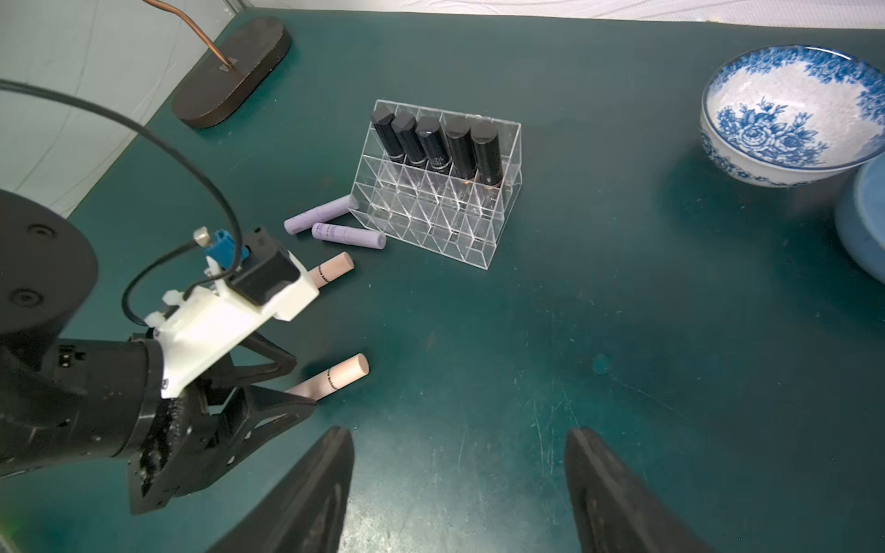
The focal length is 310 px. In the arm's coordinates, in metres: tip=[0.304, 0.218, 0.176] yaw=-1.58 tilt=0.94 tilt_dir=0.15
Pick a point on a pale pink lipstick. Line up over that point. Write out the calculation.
Pale pink lipstick: pixel (334, 268)
Going straight down, the gripper lands at: (497, 441)
Gap right in the picture ≈ -0.154 m
Gap up in the picture ≈ 0.144 m
Picture right, in the arm's axes = (cos(yaw), sin(yaw)) = (cos(-1.58), sin(-1.58)) = (-0.009, -1.000)
Picture up, in the arm's axes = (-sin(yaw), cos(yaw)) = (1.000, -0.009)
Move = gap right · picture right + gap up · picture up = -0.154 · (-0.009, -1.000) + 0.144 · (1.000, -0.009) = (0.145, 0.153) m
New position = tip + move = (0.304, 0.218) + (0.145, 0.153) = (0.449, 0.371) m
Distance to move = √(0.145² + 0.153²) = 0.211 m
Lined up to begin with (within 0.02 m)? 0.211 ≥ 0.02, so no
